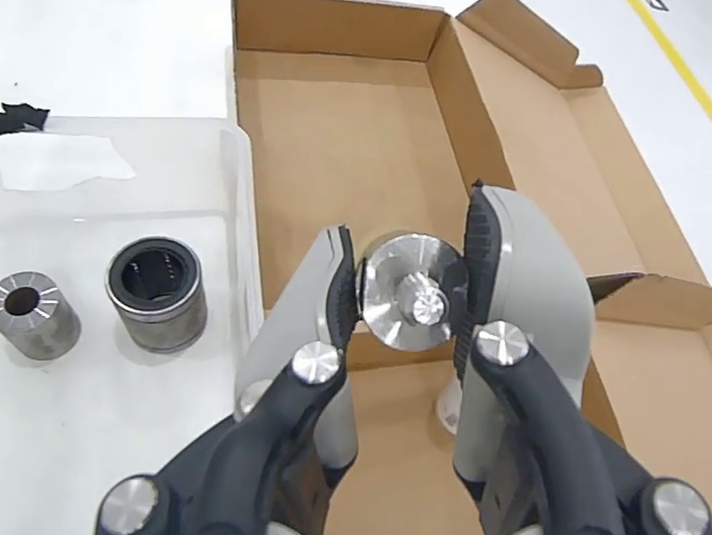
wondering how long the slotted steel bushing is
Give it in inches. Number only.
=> 2.3
